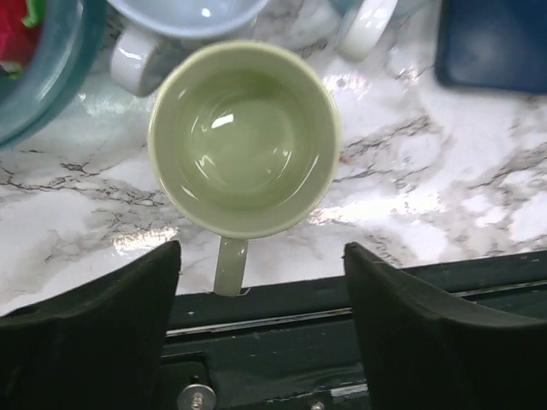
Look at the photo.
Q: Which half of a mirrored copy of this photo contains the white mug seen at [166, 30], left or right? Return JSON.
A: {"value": "right"}
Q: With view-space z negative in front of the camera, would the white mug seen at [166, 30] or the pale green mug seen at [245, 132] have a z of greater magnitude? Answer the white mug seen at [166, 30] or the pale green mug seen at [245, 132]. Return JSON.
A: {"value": "the pale green mug"}
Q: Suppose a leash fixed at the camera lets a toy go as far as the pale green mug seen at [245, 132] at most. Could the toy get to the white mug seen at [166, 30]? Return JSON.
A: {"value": "yes"}
